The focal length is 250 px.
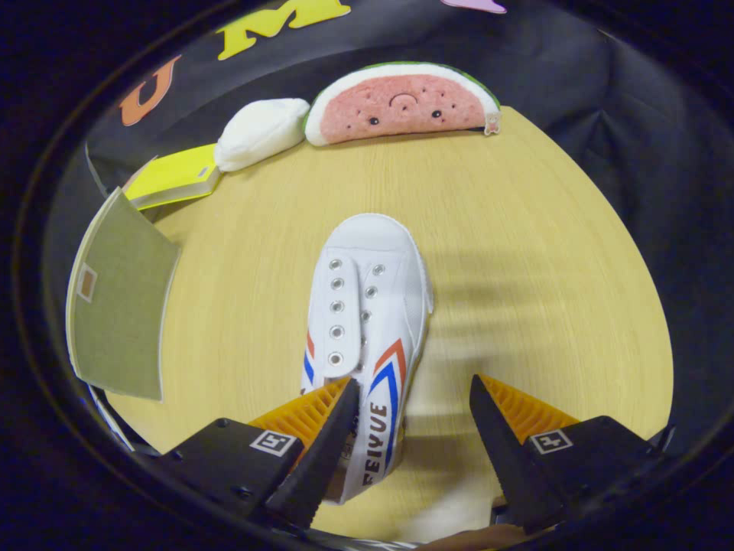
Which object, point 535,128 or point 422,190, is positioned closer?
point 422,190

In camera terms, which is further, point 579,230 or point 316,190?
point 316,190

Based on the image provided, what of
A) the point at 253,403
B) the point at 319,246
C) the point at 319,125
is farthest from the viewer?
the point at 319,125

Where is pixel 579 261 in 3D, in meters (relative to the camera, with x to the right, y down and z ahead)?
(0.201, -0.018, 0.171)

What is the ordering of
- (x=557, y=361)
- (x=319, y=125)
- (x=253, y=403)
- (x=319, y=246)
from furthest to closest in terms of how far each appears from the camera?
(x=319, y=125) → (x=319, y=246) → (x=253, y=403) → (x=557, y=361)

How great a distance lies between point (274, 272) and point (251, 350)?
0.305 ft

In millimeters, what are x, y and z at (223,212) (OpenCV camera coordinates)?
(-243, -117, 343)

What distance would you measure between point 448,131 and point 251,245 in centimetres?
35.7

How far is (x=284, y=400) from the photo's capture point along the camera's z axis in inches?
6.89

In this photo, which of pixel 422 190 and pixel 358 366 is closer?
pixel 358 366

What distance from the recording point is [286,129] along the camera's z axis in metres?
0.32

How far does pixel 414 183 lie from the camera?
268mm

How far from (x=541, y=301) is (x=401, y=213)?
0.17 m

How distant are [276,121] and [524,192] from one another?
0.39 metres

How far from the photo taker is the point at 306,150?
1.233 feet

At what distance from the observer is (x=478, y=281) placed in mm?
189

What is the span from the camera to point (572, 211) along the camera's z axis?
0.20 m

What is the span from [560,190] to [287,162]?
0.42 m

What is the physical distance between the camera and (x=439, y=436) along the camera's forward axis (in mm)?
134

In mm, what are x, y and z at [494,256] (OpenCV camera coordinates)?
(111, -20, 197)

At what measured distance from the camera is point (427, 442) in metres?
0.13

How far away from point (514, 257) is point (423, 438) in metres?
0.19

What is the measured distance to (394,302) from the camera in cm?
15.0
